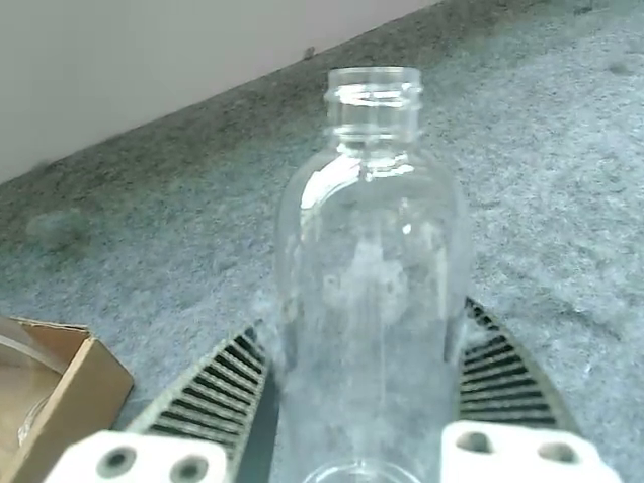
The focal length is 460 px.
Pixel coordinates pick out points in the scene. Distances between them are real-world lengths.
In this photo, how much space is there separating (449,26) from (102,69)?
0.32 metres

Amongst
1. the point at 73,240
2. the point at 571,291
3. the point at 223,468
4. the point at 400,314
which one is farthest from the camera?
the point at 73,240

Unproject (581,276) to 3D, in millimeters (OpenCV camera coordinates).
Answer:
(129, 18, 229)

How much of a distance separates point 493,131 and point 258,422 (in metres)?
0.29

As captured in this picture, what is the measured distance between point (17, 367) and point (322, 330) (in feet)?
0.75

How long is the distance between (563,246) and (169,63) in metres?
0.35

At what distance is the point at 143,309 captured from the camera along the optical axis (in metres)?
0.27

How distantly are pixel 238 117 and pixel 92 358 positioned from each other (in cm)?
25.6

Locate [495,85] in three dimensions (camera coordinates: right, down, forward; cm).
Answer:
(13.6, -12.3, 36.1)

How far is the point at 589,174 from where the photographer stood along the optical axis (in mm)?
276

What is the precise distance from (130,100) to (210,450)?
15.61 inches

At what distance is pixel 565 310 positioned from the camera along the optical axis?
21.8 cm

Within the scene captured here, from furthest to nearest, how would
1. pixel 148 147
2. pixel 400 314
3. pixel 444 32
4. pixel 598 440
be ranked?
pixel 444 32
pixel 148 147
pixel 598 440
pixel 400 314

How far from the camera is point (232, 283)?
26.9cm

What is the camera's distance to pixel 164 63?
40.2 cm

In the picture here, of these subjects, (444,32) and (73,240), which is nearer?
(73,240)

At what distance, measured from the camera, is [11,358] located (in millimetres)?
248

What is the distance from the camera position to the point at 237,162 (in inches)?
13.97

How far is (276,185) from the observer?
0.33 m

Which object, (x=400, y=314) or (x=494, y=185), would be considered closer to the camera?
(x=400, y=314)

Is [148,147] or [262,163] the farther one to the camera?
[148,147]

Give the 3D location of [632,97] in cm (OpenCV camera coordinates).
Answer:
(21.6, -10.0, 31.9)

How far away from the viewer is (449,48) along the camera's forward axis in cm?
41.5
